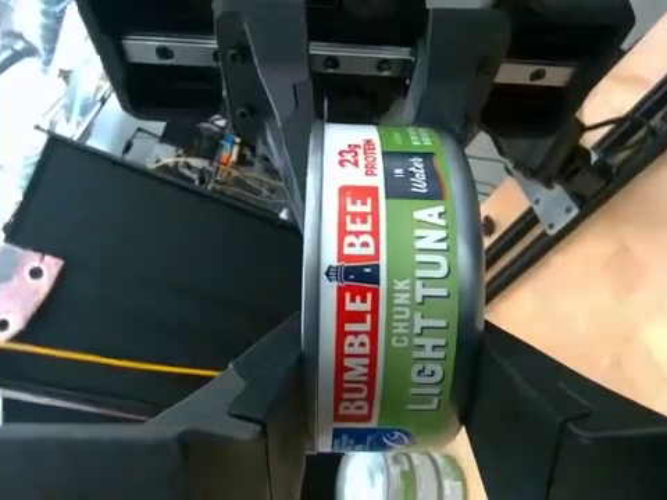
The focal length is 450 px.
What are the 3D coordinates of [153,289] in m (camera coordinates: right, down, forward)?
(-0.641, 0.141, 1.622)

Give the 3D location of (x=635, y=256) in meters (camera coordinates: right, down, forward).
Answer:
(0.358, 0.007, 0.517)

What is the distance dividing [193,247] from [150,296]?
0.770 ft

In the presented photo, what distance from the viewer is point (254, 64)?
0.140 metres

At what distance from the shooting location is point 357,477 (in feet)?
1.384

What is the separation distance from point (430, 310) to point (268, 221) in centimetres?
180.6

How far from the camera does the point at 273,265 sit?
1.856 meters

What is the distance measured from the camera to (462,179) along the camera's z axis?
8.8 cm

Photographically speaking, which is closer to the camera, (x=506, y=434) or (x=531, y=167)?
(x=506, y=434)

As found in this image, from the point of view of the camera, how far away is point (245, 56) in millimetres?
149

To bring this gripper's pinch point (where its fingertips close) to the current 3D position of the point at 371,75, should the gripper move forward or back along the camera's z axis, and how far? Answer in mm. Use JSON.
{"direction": "forward", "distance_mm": 60}

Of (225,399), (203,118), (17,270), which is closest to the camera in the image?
(225,399)

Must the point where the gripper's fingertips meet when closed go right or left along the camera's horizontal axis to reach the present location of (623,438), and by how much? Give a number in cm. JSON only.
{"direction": "right", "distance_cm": 1.7}

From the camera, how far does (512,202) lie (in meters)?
0.740

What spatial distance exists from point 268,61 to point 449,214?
0.284ft

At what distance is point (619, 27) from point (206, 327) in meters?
1.683

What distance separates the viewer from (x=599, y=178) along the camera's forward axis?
22.03 inches

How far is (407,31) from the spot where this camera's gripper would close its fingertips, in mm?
110

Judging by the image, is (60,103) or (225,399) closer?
(225,399)

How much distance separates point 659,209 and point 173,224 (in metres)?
1.529

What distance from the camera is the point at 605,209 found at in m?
0.578

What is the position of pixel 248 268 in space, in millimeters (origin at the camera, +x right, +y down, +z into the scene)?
(-339, 75, 1807)

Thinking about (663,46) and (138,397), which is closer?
(663,46)

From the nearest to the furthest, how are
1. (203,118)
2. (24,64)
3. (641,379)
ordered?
(203,118), (641,379), (24,64)

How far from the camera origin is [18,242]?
4.729ft

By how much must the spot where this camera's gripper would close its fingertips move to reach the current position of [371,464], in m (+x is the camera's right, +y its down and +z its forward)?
(0.022, 0.181, 0.308)
